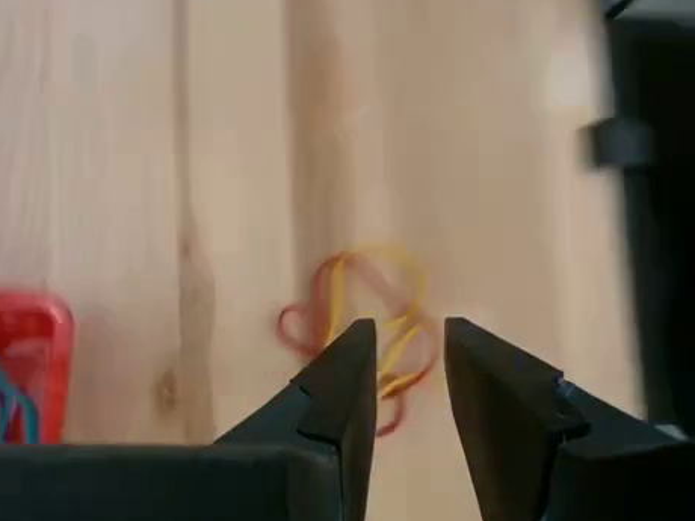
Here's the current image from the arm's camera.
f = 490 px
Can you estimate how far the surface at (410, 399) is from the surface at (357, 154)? roughly 11.6 centimeters
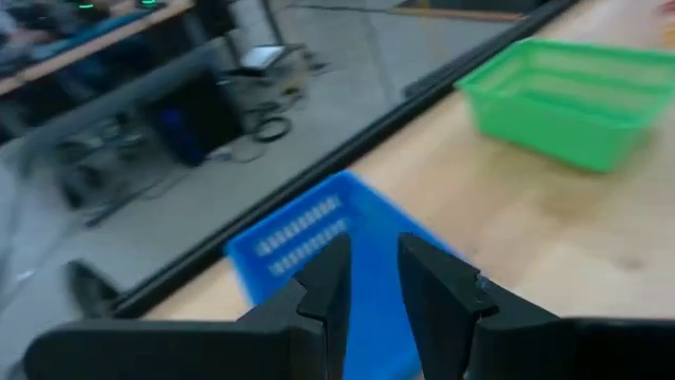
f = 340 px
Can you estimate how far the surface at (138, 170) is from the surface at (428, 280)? roughly 279.2 centimeters
